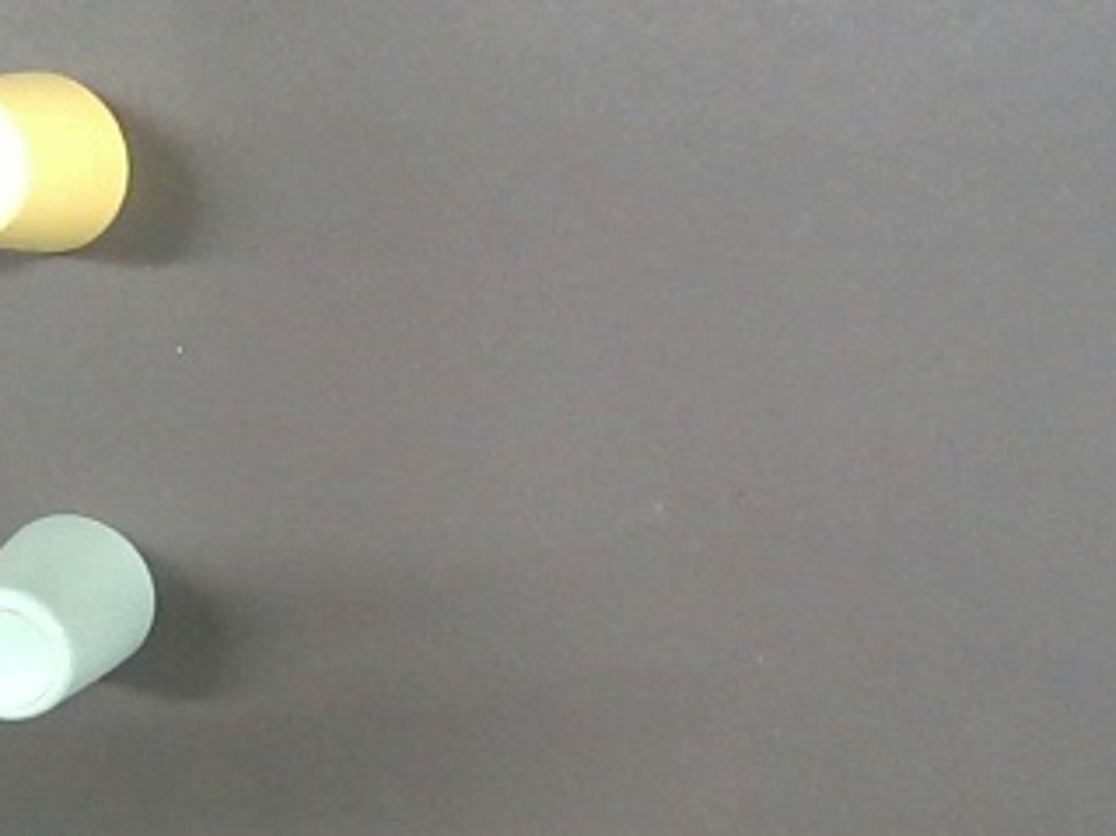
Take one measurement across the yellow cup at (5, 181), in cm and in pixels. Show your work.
Physical size ≈ 6.5 cm
Edge pixels: (5, 75), (5, 246)
Size in pixels = 246 - 75 = 171 px
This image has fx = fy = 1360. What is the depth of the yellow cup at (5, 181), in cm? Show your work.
Depth = focal length · physical size / size in pixels = 1360 · 6.5 / 171 = 51.7 cm
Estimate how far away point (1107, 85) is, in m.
0.563
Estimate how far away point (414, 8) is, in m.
0.560
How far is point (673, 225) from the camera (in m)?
0.580
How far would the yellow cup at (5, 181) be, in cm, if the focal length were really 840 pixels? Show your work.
Depth = focal length · physical size / size in pixels = 840 · 6.5 / 171 = 31.9 cm
